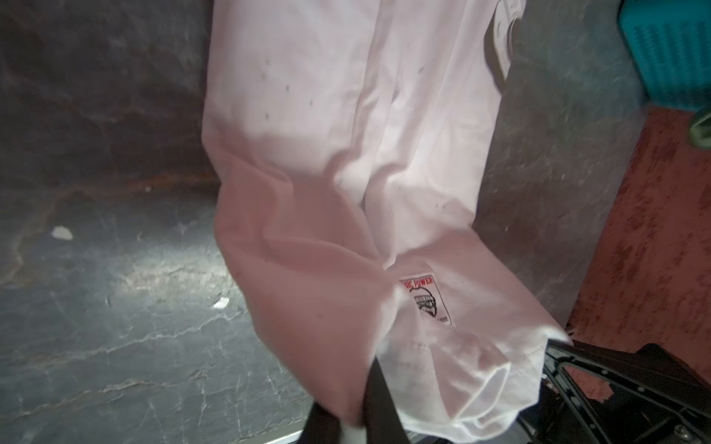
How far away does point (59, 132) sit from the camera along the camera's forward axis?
10.7 cm

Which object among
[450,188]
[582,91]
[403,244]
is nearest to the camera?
[403,244]

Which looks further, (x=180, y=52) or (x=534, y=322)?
(x=534, y=322)

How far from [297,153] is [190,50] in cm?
6.8

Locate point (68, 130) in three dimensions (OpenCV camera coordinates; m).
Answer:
(-0.124, -0.037, 0.108)

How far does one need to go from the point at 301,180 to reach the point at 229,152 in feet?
0.14

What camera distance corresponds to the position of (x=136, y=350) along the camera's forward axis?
0.14 meters

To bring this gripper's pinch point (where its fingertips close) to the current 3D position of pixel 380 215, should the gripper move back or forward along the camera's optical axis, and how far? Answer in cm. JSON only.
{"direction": "forward", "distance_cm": 9.8}

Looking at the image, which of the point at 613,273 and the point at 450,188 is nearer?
the point at 450,188

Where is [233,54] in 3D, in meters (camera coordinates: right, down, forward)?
(-0.062, -0.080, 0.128)

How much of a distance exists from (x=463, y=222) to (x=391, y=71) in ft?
0.49

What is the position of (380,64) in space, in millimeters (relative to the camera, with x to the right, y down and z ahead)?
(18, -98, 167)

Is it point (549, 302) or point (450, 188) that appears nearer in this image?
point (450, 188)

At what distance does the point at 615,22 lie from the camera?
33.5cm

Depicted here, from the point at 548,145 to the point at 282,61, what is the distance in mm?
351

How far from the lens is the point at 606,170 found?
0.46 metres

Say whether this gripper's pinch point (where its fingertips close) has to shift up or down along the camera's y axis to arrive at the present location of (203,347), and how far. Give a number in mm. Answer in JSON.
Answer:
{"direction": "down", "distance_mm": 26}

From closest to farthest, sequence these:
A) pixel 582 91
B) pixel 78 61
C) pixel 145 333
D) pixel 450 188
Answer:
1. pixel 78 61
2. pixel 145 333
3. pixel 450 188
4. pixel 582 91

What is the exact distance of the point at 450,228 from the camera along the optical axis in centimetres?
24.0

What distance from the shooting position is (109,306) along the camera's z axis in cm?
13.0

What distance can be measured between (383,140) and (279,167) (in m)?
0.08

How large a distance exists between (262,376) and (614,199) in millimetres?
712

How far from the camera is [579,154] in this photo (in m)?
0.38

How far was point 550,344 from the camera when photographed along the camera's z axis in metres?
0.17

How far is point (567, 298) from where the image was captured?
518mm

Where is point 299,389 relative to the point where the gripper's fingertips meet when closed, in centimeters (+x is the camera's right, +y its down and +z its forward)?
(-4.4, 8.2, 11.6)

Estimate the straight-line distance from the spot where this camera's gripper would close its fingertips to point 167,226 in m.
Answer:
0.12
